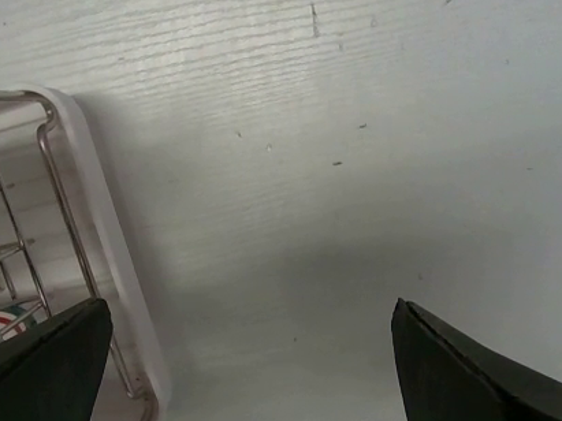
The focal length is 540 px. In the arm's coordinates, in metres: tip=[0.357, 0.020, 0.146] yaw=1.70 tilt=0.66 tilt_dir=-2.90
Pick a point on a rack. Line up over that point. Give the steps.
Rack: at (28, 157)
Going straight down, the gripper lands at: (282, 226)
Offset right in the image ≈ -0.128 m
Offset up in the image ≈ 0.035 m
Image right, in the arm's axes = (cos(yaw), sin(yaw)) = (cos(1.70), sin(1.70)) = (-0.129, 0.992)
Image up, in the arm's axes = (-sin(yaw), cos(yaw)) = (-0.992, -0.129)
Move = offset right × image right + offset up × image up = -0.128 × (-0.129, 0.992) + 0.035 × (-0.992, -0.129) = (-0.018, -0.131) m
Goal = tip + move = (0.357, 0.020) + (-0.018, -0.131) = (0.339, -0.111) m
Distance to move = √((-0.018)² + (-0.131)²) = 0.132 m
Already lined up (within 0.02 m)? 0.132 ≥ 0.02, so no
